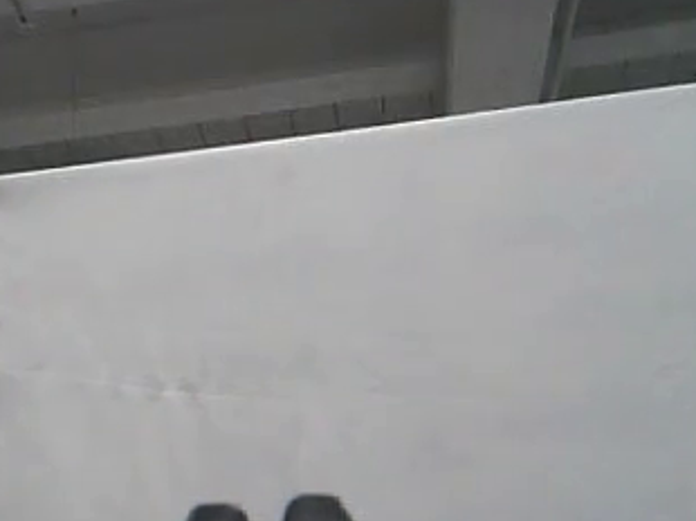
### Who's farther from the camera here, point [171, 510] or point [477, 88]? Return JSON.
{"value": "point [477, 88]"}

### Quick one: point [162, 326] nearer the lens than point [180, 34]? Return JSON.
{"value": true}

### Quick one: point [652, 245] or point [690, 41], which is farther out from the camera? Return JSON.
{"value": "point [690, 41]"}

### the depth at point [676, 302], in metres? Return JSON.
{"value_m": 0.896}

### how far point [171, 510] from point [162, 326]
(Unit: metres) Return JSON.
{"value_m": 0.152}

### Estimate the distance that separates point [690, 41] and point [477, 88]. (Unit: metres) Return JSON.
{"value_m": 0.633}

